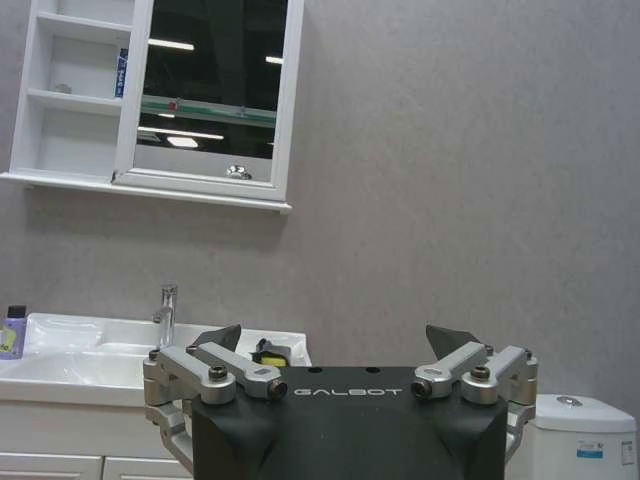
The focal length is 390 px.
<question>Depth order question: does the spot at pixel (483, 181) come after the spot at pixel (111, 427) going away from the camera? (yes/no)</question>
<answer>yes</answer>
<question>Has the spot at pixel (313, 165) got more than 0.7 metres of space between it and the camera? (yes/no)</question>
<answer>yes</answer>
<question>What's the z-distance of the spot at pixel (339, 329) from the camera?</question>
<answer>about 1.23 metres</answer>
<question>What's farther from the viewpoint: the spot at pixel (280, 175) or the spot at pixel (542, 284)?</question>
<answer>the spot at pixel (542, 284)</answer>
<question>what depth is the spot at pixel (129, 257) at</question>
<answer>about 1.17 metres</answer>
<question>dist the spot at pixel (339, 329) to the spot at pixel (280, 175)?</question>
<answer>about 0.51 metres</answer>
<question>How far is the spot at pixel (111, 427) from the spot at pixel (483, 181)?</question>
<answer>about 1.23 metres</answer>
